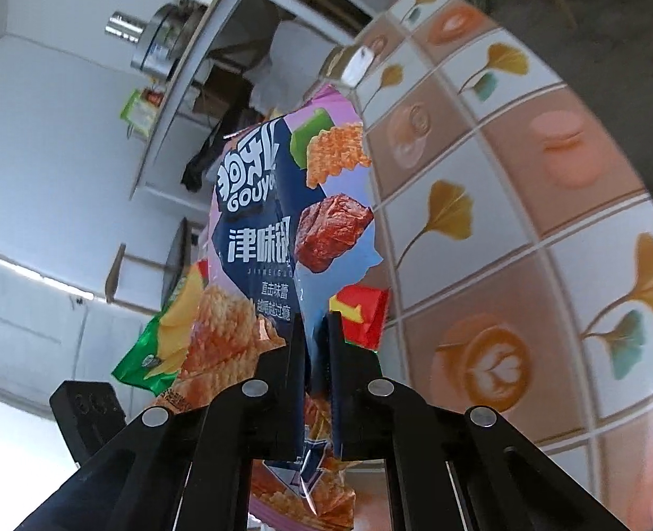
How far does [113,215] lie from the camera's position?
1820 millimetres

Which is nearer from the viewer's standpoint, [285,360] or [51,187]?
[285,360]

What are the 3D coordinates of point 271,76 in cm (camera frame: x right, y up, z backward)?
(-25.5, 86.8, -132.4)

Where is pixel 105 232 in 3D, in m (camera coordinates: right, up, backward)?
(-1.428, 0.196, -1.779)

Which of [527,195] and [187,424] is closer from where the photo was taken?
[187,424]

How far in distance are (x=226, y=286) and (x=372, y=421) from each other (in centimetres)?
9.8

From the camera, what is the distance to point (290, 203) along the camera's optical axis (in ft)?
0.421

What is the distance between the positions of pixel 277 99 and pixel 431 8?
1.247 metres

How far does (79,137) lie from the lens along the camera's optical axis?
1769mm

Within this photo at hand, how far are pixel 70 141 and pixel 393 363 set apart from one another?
2.613 meters

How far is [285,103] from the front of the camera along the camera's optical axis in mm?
1384

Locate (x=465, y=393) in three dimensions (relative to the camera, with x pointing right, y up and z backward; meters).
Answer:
(0.071, -0.066, -0.150)

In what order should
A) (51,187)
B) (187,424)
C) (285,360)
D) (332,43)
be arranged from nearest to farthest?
1. (187,424)
2. (285,360)
3. (332,43)
4. (51,187)

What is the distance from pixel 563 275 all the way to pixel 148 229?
2209 millimetres

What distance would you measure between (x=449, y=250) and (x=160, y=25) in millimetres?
1207

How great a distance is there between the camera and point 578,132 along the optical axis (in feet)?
0.447

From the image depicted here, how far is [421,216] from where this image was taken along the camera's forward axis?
0.705 feet

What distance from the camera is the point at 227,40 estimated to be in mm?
1590

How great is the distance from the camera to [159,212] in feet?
6.402

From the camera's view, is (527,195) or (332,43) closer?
(527,195)

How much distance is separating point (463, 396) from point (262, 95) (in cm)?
148.8

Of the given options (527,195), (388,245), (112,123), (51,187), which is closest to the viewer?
(527,195)

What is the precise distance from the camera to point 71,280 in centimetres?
161.0
